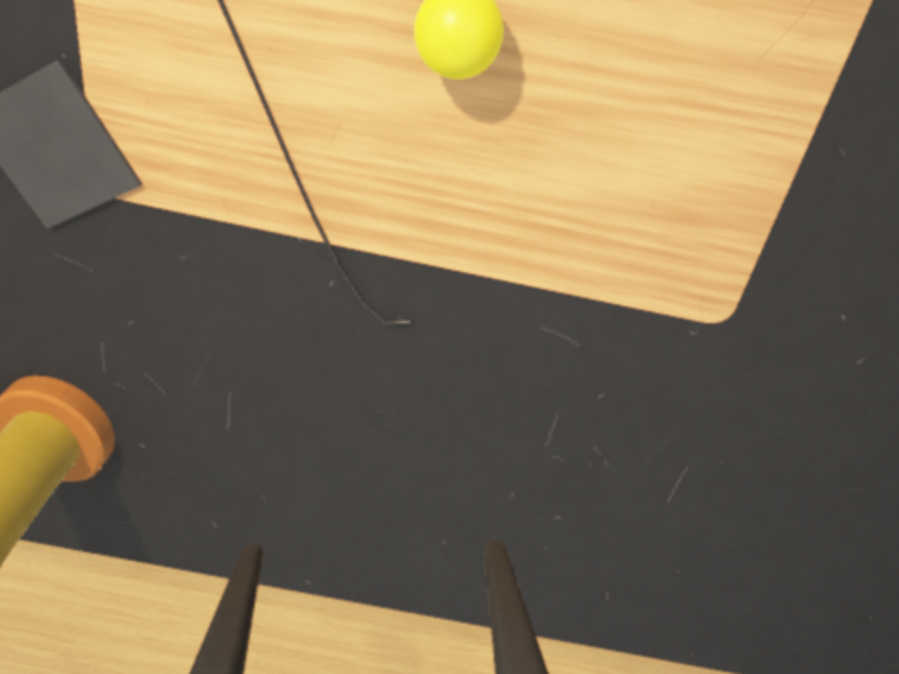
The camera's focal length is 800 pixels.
Where is the ball left-right relative to the gripper fingers, and how far?
A: 0.03 meters to the right
B: 0.03 meters to the left
Answer: A
Where is the tile left-right relative to the gripper fingers, and how far?
A: 0.21 meters to the right
B: 0.21 meters to the left
Answer: B
Where is the spot at pixel (565, 164) left-right relative to the gripper fingers, and how far?
A: 0.09 meters to the right
B: 0.09 meters to the left
Answer: A
Where is the spot at pixel (595, 66) left-right relative to the gripper fingers, and how far?
A: 0.10 meters to the left
B: 0.10 meters to the right
Answer: B
Where is the spot at pixel (32, 48) left-right relative to the gripper fingers, and how far?
A: 0.21 meters to the right
B: 0.21 meters to the left
Answer: B
How far is it, along the gripper's heading, from the fingertips to the tile?
A: 0.74 meters
B: 0.18 meters
C: 0.36 meters
D: 1.52 meters
Answer: C
Along the gripper's pointing direction, would the ball lie beyond a 0.5 meters advance?
A: No
B: Yes
Answer: A
